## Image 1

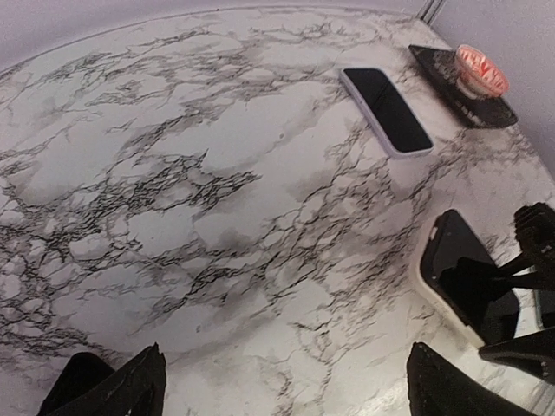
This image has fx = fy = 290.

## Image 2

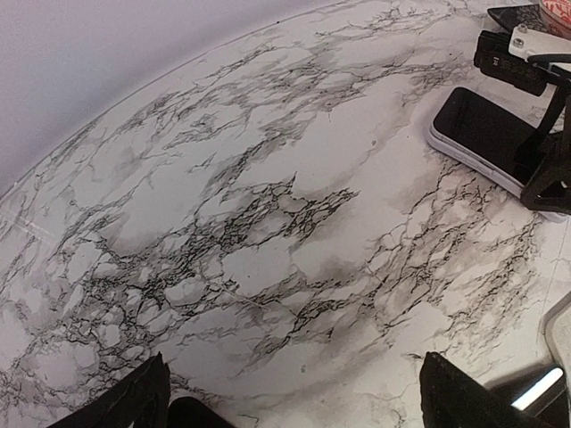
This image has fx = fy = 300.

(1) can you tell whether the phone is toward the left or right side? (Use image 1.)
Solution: right
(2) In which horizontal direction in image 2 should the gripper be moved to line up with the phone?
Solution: right
